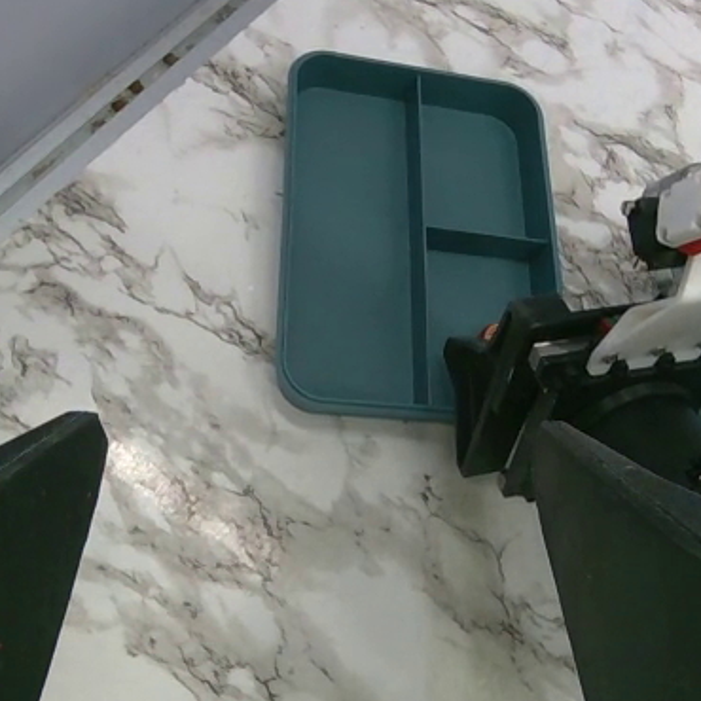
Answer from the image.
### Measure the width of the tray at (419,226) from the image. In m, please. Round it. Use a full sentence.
The true width of the tray at (419,226) is 0.16 m.

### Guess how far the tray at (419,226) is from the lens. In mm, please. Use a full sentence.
The camera is separated from the tray at (419,226) by 422 mm.

